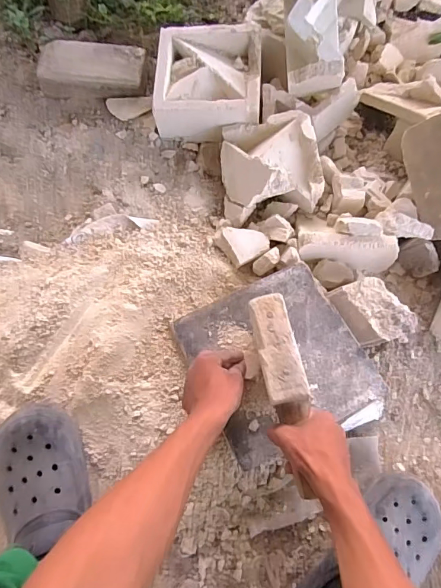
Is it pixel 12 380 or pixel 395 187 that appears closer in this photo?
pixel 12 380

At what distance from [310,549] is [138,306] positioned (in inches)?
16.91

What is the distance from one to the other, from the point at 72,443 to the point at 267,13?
0.84 meters

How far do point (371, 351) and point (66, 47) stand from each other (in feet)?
2.71

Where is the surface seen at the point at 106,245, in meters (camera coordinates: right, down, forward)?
(-0.192, -0.082, 0.708)

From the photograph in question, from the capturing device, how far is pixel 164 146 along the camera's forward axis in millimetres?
846

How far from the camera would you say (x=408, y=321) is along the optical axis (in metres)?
0.65

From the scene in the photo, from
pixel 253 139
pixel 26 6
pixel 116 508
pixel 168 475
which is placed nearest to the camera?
pixel 116 508

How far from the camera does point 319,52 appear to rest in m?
0.73

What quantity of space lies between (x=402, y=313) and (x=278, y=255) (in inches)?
8.49

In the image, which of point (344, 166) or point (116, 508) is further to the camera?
point (344, 166)

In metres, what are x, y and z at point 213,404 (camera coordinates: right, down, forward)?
(-0.008, 0.125, 0.475)

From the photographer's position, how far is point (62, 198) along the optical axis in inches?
31.09

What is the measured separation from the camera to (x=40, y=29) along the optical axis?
934mm

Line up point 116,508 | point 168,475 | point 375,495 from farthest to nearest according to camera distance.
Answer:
point 375,495 → point 168,475 → point 116,508

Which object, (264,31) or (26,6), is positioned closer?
(264,31)

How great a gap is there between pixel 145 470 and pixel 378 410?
0.44 metres

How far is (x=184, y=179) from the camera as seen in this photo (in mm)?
817

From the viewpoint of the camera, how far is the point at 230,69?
31.75 inches

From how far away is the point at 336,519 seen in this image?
16.23 inches

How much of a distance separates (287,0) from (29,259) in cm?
65.6

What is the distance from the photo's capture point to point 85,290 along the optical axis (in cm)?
65.0

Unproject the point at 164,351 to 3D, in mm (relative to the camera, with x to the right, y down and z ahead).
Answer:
(-85, 87, 641)
